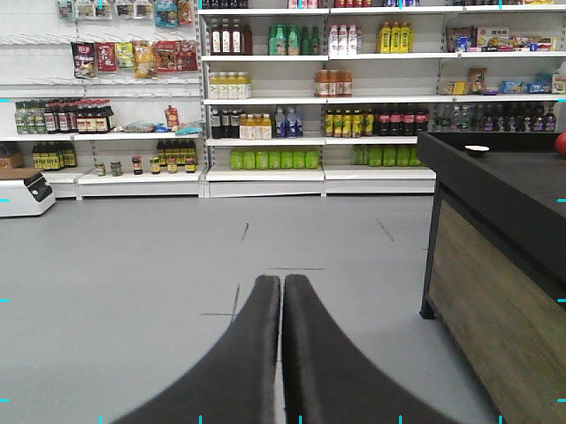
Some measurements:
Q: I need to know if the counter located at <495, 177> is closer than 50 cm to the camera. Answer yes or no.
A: No
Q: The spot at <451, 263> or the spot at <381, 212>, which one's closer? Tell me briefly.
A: The spot at <451, 263>, it seems.
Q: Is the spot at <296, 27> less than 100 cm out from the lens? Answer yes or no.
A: No
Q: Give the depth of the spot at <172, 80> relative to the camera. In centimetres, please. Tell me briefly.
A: 337 cm, roughly.
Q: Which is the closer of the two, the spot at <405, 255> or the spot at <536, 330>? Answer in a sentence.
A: It looks like the spot at <536, 330> is nearer.
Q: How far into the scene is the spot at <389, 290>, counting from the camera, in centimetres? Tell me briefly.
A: About 195 cm from the camera.
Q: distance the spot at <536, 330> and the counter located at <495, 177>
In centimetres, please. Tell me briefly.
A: About 36 cm, straight-line.
